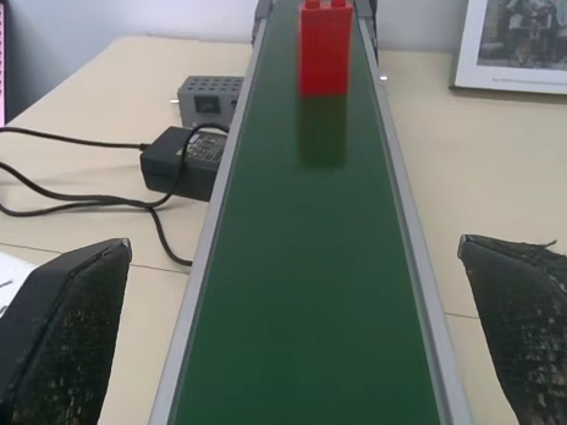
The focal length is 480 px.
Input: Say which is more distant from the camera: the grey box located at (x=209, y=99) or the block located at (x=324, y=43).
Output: The grey box.
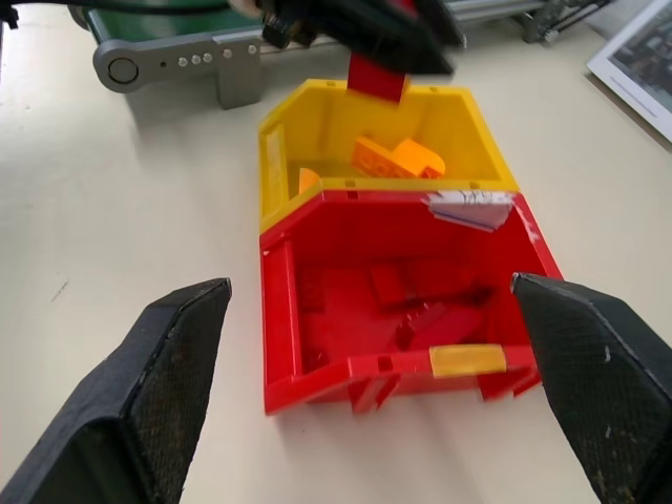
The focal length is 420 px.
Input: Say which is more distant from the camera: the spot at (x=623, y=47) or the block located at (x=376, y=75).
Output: The spot at (x=623, y=47).
